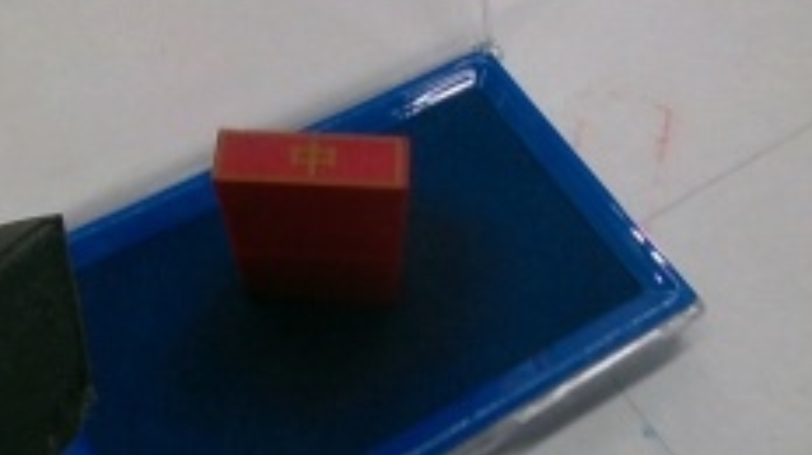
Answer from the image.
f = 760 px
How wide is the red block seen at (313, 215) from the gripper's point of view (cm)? 3.3 centimeters
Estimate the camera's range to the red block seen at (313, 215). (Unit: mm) 134 millimeters
